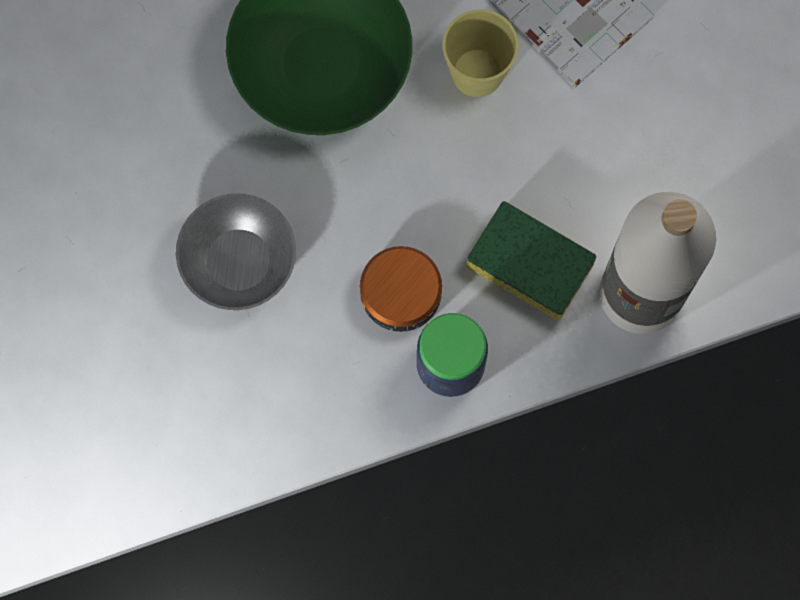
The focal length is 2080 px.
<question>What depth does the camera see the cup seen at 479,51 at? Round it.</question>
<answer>7ft or so.</answer>
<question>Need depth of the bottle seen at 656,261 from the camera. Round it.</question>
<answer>I'd say 6ft.</answer>
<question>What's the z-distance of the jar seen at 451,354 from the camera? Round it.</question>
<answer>Estimated at 7ft.</answer>
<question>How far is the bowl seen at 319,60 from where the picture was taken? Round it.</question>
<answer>Estimated at 7ft.</answer>
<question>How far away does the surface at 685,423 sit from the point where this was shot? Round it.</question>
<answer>9ft from the camera.</answer>
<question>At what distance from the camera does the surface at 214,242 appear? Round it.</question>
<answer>7ft from the camera.</answer>
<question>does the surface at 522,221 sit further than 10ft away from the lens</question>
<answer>Nope</answer>
